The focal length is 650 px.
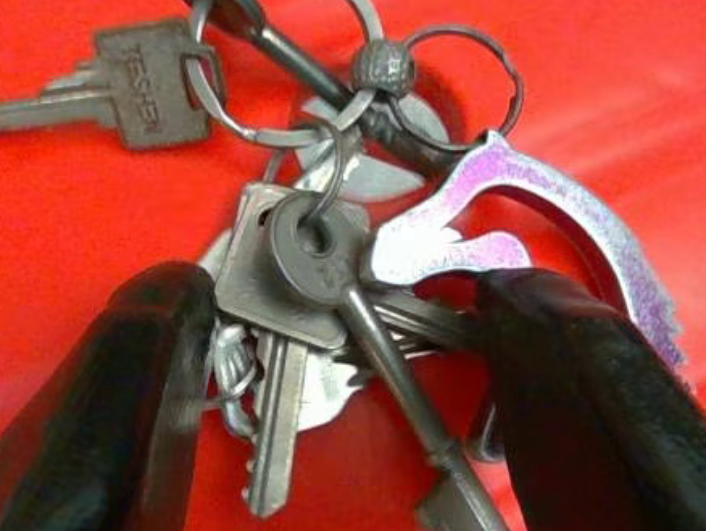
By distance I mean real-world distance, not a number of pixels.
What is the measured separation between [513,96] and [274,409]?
0.070 meters

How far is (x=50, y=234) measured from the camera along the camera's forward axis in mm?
107

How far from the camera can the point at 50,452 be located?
59 millimetres

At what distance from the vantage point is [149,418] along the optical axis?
6.5cm

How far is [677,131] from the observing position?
128 mm

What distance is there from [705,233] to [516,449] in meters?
0.063

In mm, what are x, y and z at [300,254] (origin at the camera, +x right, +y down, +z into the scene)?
(-8, -2, 97)

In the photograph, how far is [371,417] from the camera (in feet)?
0.360

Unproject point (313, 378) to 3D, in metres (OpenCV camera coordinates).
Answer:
(-0.006, 0.018, 0.104)

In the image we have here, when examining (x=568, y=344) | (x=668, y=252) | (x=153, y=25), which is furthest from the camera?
(x=668, y=252)

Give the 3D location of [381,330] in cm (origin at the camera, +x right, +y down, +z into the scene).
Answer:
(0.4, 1.0, 10.0)

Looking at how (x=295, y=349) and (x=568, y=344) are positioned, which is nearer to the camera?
(x=568, y=344)

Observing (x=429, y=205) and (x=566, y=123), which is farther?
(x=566, y=123)

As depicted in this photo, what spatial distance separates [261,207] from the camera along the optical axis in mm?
102

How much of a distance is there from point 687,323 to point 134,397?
0.096m

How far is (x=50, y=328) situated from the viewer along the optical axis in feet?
0.344

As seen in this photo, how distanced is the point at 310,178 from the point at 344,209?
0.010 metres

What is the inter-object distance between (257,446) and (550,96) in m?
0.083

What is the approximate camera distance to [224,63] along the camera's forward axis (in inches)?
4.59

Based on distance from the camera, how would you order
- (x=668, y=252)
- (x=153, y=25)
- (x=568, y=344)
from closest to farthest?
(x=568, y=344)
(x=153, y=25)
(x=668, y=252)

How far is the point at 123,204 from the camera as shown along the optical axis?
0.358 feet

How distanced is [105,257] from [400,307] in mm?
50

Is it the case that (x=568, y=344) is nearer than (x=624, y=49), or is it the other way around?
(x=568, y=344)
